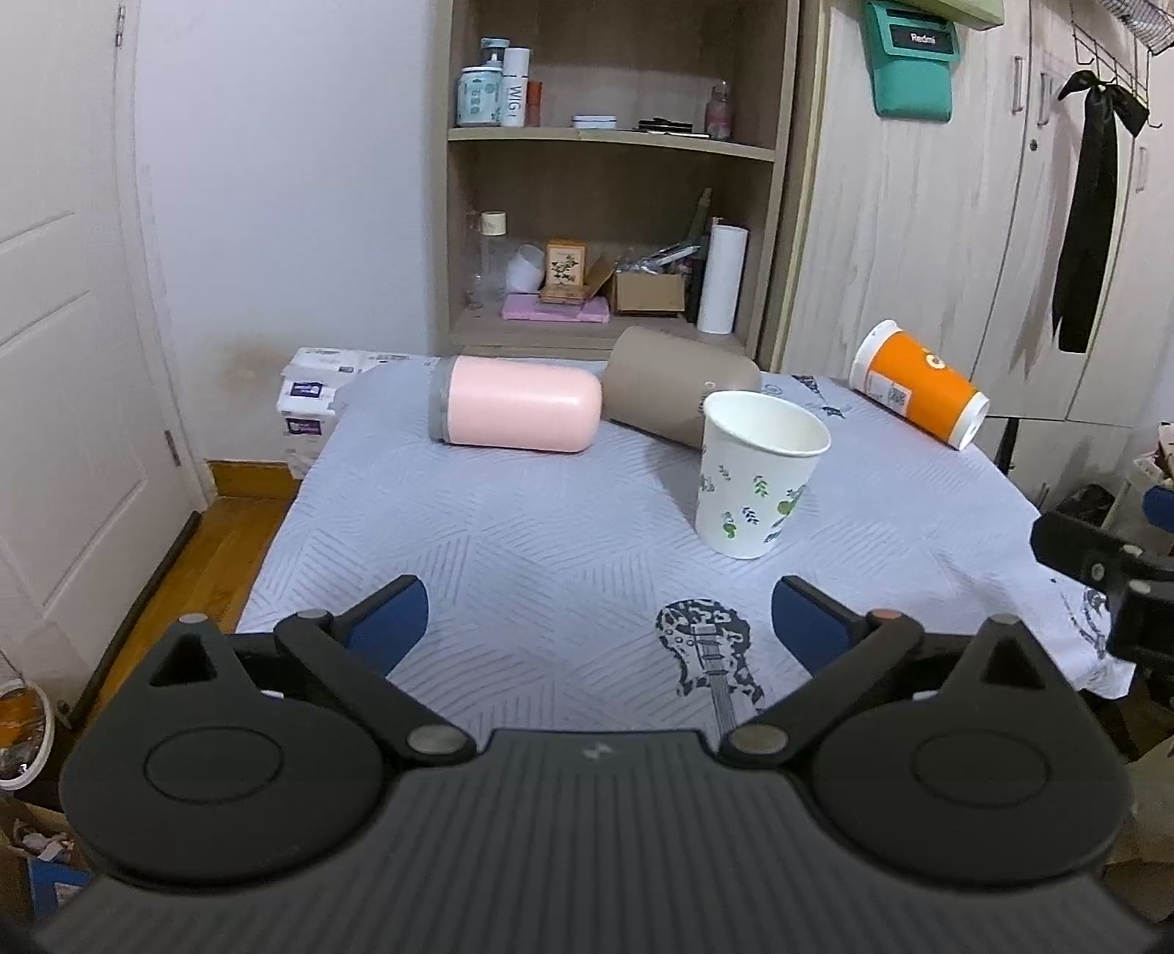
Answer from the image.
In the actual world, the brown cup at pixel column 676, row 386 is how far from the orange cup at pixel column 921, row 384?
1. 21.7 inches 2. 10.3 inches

2.

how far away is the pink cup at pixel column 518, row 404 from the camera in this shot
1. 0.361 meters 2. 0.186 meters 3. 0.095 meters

1.

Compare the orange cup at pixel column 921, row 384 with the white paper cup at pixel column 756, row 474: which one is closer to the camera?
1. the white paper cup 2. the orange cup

1.

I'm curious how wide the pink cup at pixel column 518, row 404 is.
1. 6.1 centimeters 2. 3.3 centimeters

1.

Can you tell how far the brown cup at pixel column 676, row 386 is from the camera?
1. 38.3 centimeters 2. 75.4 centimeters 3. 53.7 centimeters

1.

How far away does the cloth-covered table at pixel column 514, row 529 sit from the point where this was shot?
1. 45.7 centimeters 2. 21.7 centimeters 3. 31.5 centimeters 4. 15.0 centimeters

3.

